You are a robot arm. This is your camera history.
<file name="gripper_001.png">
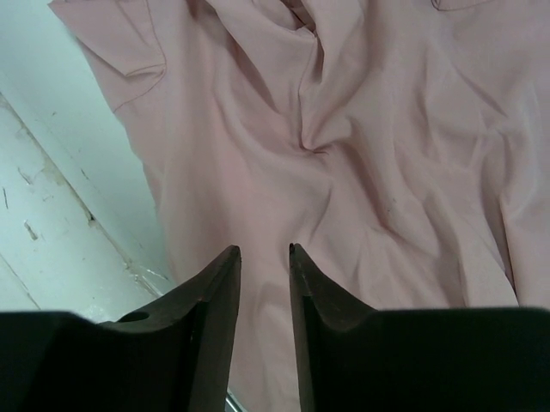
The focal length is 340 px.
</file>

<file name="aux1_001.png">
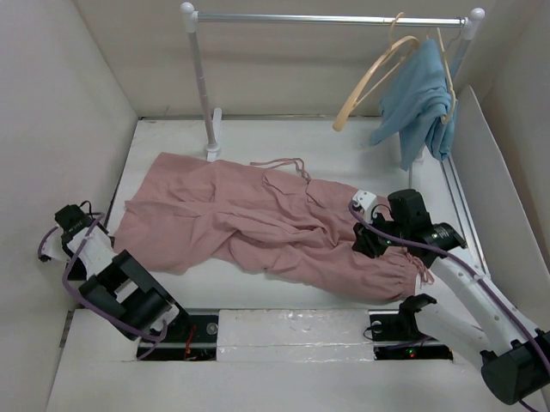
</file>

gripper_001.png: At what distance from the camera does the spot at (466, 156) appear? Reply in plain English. 0.250 metres.
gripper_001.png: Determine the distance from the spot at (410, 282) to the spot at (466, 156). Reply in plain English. About 0.105 metres apart.
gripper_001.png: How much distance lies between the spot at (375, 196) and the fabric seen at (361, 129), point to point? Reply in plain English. Estimated: 0.050 metres.
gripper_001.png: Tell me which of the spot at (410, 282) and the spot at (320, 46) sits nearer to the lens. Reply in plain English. The spot at (320, 46), by the look of it.
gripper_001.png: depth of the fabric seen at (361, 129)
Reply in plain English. The depth is 0.228 metres.
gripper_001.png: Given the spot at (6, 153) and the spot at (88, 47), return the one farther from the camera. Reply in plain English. The spot at (6, 153) is further.
